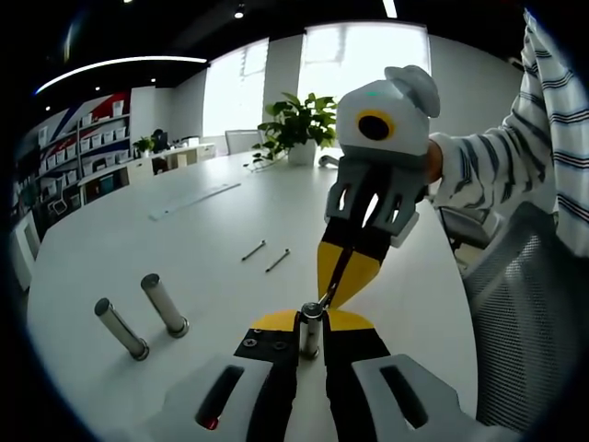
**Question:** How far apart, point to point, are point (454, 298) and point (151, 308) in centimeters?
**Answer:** 36.9

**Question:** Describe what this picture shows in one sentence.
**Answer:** A wide-angle view of a white table in an office-like room, where a gripper with yellow-tipped fingers holds a metal cylinder while a person in a striped top brings in a second, similar gripper from above.

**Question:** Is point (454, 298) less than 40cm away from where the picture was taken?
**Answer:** yes

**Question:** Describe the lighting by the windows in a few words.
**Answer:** Very bright, overexposed daylight.

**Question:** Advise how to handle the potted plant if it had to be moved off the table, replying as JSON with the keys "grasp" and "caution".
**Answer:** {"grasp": "hold the white pot around its sides", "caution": "keep it upright and avoid pulling on or crushing the leaves"}

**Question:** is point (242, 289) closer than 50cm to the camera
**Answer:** yes

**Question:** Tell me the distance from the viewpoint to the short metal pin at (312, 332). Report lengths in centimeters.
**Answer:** 11.7

